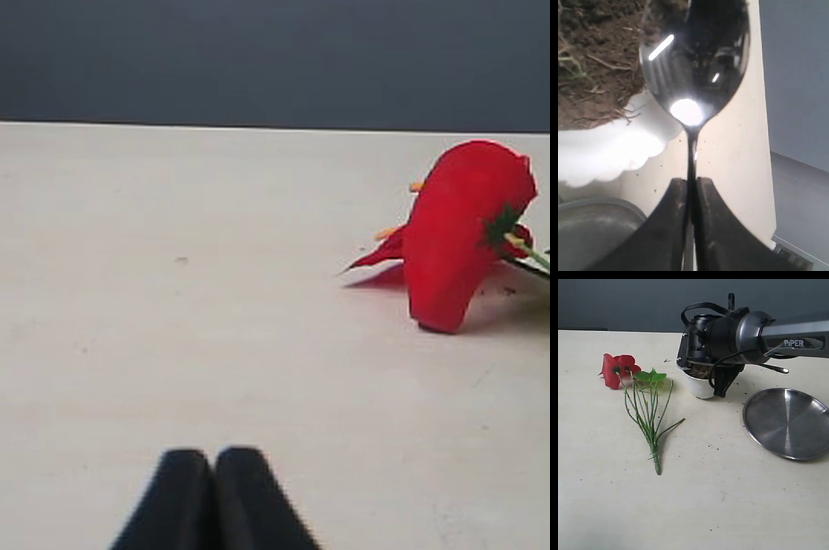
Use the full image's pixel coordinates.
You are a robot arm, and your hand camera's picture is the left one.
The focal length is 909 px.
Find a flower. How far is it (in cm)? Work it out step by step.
Pixel: (458, 228)
Opposite edges: (408, 292), (525, 156)
Size in the image = √((525 - 408)² + (292 - 156)²) = 179 px
Real size ≈ 8.5 cm
Depth = focal length × real size / size in the image = 909 × 8.5 / 179 = 43.2 cm
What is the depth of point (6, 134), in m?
0.658
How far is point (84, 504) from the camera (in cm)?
35.2
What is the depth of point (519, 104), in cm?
88.4
